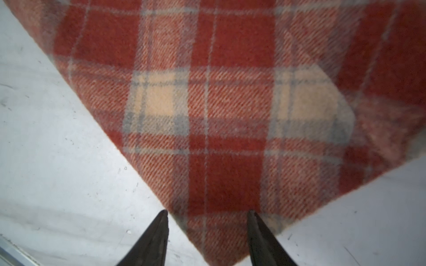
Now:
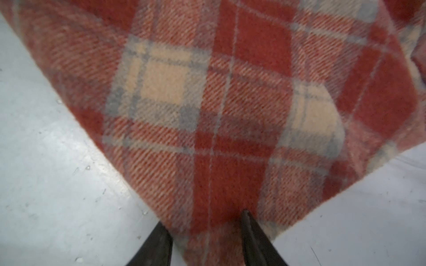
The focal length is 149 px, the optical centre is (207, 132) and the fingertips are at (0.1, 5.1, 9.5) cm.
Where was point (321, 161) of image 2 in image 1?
[329, 149]
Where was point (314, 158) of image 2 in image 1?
[319, 146]
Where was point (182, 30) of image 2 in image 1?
[166, 56]
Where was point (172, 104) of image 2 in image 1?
[167, 116]
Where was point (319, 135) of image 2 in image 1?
[317, 121]
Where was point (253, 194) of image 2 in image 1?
[253, 186]
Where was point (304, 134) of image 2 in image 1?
[297, 122]
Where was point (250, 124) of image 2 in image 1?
[235, 122]
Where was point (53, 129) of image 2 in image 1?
[103, 145]
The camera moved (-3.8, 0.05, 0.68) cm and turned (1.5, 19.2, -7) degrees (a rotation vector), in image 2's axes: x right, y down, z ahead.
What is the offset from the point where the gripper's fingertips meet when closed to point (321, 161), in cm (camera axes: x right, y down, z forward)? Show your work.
Same point in image 1: (329, 149)
Lens distortion: small
Without the rotation = (329, 149) rotated by (-1.5, -19.2, 7) degrees = (259, 159)
Shift in x = 259 − 321 = -62 px
Pixels from centre = 259 − 207 = 52 px
Depth = (focal length × move right − pixels from centre × move ahead) ÷ shift = (149 × (-3.8) − 52 × 0.68) ÷ (-62) = (-566.2 − 35.36) ÷ (-62) = -601.56 ÷ (-62) = 9.7 cm
Right of the camera = (x − centre x) × depth ÷ focal length = (321 − 207) × 9.7 ÷ 149 = 7.4 cm
Down from the camera = (y − centre y) × depth ÷ focal length = (161 − 132) × 9.7 ÷ 149 = 1.9 cm
From the fingertips = (right, down, depth) − fingertips = (7.4, 1.9, 9.7) − (0.1, 5.1, 9.5) = (7.3, -3.2, 0.2) cm
Between the fingers? no
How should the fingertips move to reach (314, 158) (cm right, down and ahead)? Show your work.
Same point in image 1: (319, 146)
Lens distortion: small
Without the rotation = (319, 146) rotated by (-1.5, -19.2, 7) degrees = (253, 156)
Shift in x = 253 − 314 = -61 px
Pixels from centre = 253 − 207 = 46 px
Depth = (focal length × move right − pixels from centre × move ahead) ÷ shift = (149 × (-3.8) − 46 × 0.68) ÷ (-61) = (-566.2 − 31.28) ÷ (-61) = -597.48 ÷ (-61) = 9.8 cm
Right of the camera = (x − centre x) × depth ÷ focal length = (314 − 207) × 9.8 ÷ 149 = 7.0 cm
Down from the camera = (y − centre y) × depth ÷ focal length = (158 − 132) × 9.8 ÷ 149 = 1.7 cm
From the fingertips = (right, down, depth) − fingertips = (7.0, 1.7, 9.8) − (0.1, 5.1, 9.5) = (6.9, -3.4, 0.3) cm
Between the fingers? no
